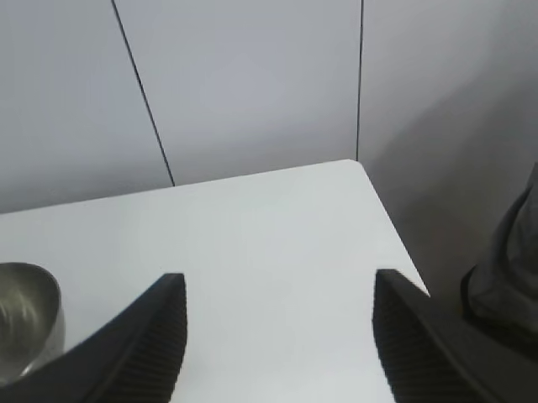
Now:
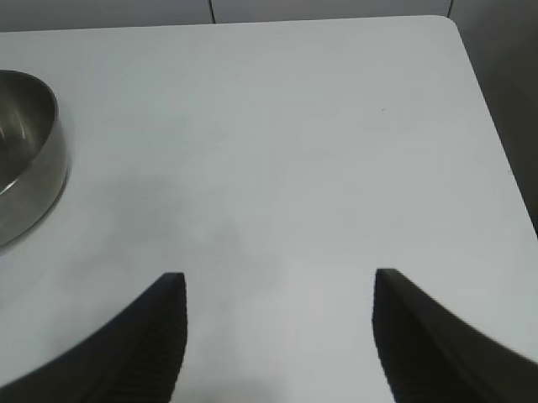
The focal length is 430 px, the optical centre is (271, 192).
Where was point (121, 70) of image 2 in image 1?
[102, 240]
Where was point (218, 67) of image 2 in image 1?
[183, 225]
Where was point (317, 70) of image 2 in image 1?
[264, 217]
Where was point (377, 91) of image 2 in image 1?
[313, 229]
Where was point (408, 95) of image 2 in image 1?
[337, 229]
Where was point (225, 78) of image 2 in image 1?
[191, 234]
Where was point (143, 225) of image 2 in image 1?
hidden
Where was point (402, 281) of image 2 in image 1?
on the gripper
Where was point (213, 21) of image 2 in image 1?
[173, 184]
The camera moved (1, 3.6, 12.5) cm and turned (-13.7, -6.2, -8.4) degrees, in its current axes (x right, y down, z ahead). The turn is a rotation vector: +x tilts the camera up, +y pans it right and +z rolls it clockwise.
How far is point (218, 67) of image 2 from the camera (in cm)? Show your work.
Match in image 1: (183, 225)
Lens distortion: small
Corrected for the turn = (183, 225) rotated by (13.7, 6.2, 8.4) degrees = (234, 112)
Parallax in y = 112 - 67 = 45 px
Pixels from centre = 112 - 192 = -80 px
Depth = (focal length * move down - pixels from centre * move ahead) / parallax = (430 * 3.6 - (-80) * 12.5) / 45 = (1548 - (-1000)) / 45 = 2548 / 45 = 56.6 cm
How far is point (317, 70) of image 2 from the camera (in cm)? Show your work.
Match in image 1: (264, 217)
Lens distortion: small
Corrected for the turn = (264, 217) rotated by (13.7, 6.2, 8.4) degrees = (315, 116)
Parallax in y = 116 - 70 = 46 px
Pixels from centre = 116 - 192 = -76 px
Depth = (focal length * move down - pixels from centre * move ahead) / parallax = (430 * 3.6 - (-76) * 12.5) / 46 = (1548 - (-950)) / 46 = 2498 / 46 = 54.3 cm
